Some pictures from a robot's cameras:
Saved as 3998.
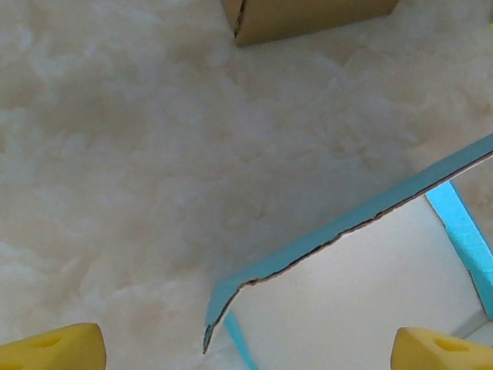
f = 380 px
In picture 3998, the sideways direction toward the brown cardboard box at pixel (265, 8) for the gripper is right.
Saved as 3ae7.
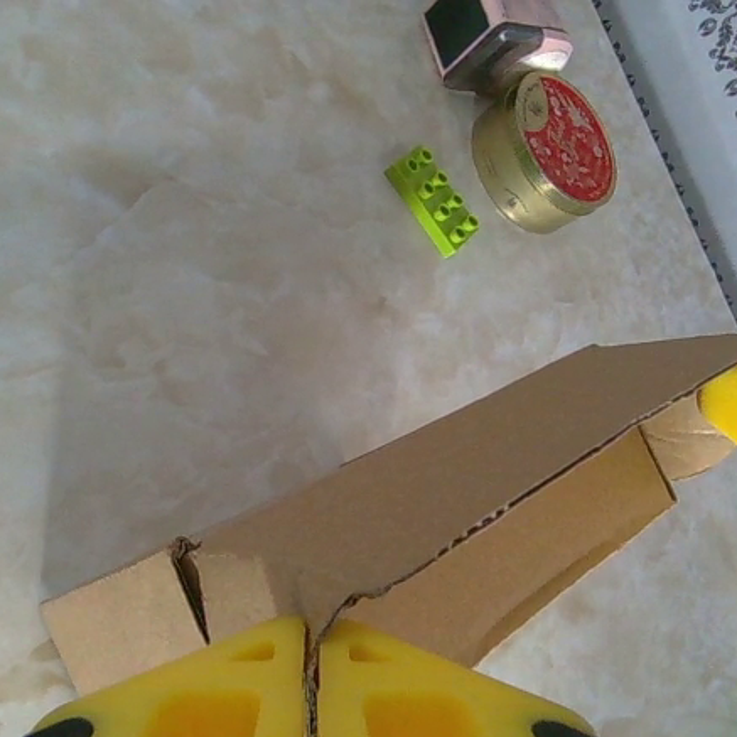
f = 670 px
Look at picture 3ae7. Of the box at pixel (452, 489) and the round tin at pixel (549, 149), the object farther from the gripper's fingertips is the round tin.
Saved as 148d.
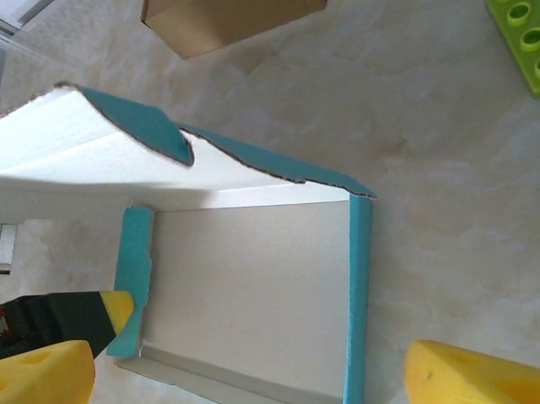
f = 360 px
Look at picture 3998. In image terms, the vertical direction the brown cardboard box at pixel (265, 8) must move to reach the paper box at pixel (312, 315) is down.
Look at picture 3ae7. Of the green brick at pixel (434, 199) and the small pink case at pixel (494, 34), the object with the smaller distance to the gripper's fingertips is the green brick.
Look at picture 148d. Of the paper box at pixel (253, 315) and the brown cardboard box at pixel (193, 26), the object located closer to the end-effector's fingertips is the paper box.
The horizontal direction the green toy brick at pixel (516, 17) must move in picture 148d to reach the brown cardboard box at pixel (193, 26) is left.
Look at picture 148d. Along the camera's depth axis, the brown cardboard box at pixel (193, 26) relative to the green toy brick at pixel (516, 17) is farther.
